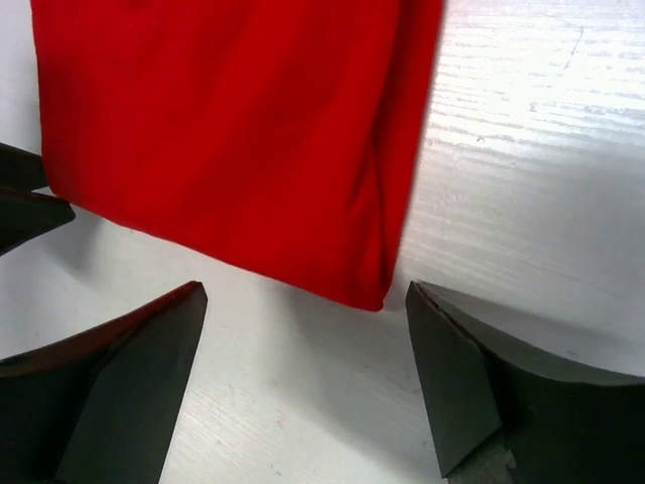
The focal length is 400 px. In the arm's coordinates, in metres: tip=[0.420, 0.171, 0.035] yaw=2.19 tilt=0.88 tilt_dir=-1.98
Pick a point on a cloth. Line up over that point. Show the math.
Cloth: pixel (243, 131)
Going straight down, the gripper lands at: (330, 281)
Error right in the image ≈ -0.041 m
Error up in the image ≈ 0.062 m
Image right, in the arm's axes = (cos(yaw), sin(yaw)) = (cos(2.19), sin(2.19)) = (-0.580, 0.814)
Image up, in the arm's axes = (-sin(yaw), cos(yaw)) = (-0.814, -0.580)
Move = error right × image right + error up × image up = -0.041 × (-0.580, 0.814) + 0.062 × (-0.814, -0.580) = (-0.027, -0.069) m
Goal = tip + move = (0.420, 0.171) + (-0.027, -0.069) = (0.393, 0.102) m
Length of the move = √((-0.027)² + (-0.069)²) = 0.074 m
Lined up already (within 0.02 m)? 0.074 ≥ 0.02, so no
